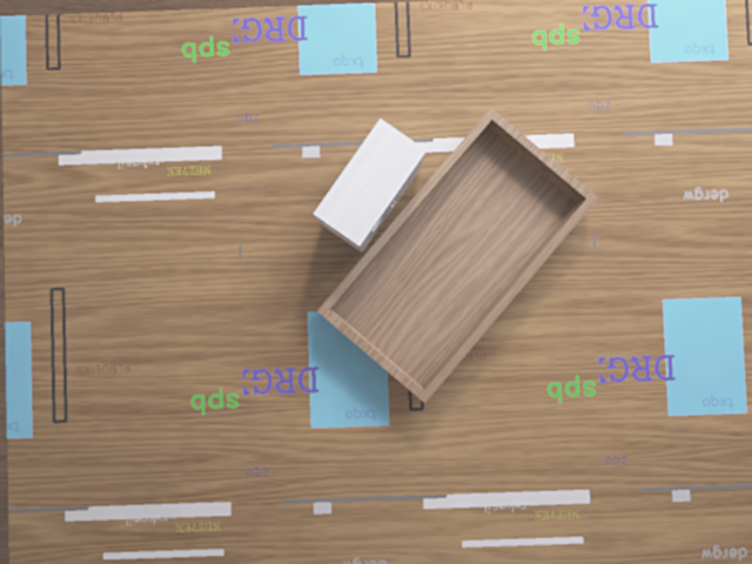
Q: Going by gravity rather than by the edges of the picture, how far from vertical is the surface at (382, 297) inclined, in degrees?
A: 90
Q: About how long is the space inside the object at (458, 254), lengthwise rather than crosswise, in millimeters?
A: 181
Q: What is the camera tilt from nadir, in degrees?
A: 1
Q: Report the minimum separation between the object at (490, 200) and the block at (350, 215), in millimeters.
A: 5
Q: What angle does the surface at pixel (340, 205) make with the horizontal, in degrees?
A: 0
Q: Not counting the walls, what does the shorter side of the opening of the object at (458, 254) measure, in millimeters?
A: 89
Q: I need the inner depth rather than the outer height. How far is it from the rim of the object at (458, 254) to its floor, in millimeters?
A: 18
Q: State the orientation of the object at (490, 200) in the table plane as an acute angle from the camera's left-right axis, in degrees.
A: 50
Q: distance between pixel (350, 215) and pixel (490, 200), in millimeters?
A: 115
